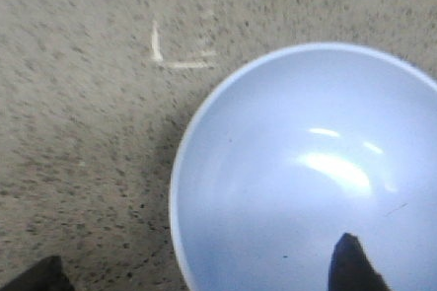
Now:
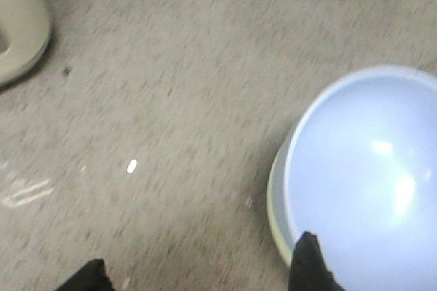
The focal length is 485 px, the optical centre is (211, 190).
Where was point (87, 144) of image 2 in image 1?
[372, 20]
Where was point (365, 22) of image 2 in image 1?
out of view
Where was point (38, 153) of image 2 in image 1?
[315, 8]
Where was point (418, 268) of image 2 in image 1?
out of view
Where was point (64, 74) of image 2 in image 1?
out of view
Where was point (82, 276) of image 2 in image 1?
on the gripper
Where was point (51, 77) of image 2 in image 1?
out of view
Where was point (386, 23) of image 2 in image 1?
out of view
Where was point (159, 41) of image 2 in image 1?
out of view
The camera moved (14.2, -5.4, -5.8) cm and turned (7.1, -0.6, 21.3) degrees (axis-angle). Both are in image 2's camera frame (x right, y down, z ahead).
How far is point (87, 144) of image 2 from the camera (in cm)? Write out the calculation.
Match in image 1: (372, 20)
Lens distortion: small
With the camera's turn undone = (372, 20) rotated by (-7.1, 0.6, -21.3) degrees = (312, 38)
Parallax in x = 312 - 87 = 225 px
Pixels from centre = 312 - 211 = 101 px
Depth = (focal length × move right - pixels from centre × move ahead) / parallax = (485 × 14.2 - 101 × (-5.8)) / 225 = (6887 - (-585.8)) / 225 = 7472.8 / 225 = 33.2 cm
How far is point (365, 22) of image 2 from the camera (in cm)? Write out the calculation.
Match in image 1: out of view, so can't triangulate
Estimated depth ≈ 38.1 cm
